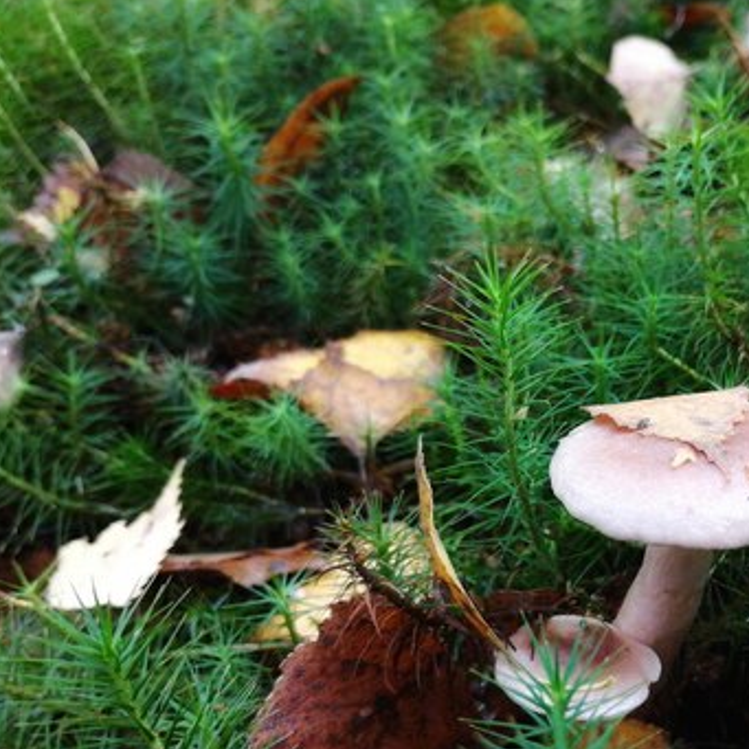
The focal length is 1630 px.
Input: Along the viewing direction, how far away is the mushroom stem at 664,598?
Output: 281 mm
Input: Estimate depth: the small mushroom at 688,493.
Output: 253 mm
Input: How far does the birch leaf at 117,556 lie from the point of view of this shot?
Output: 329 mm
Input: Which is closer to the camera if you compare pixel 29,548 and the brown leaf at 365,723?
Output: the brown leaf at 365,723
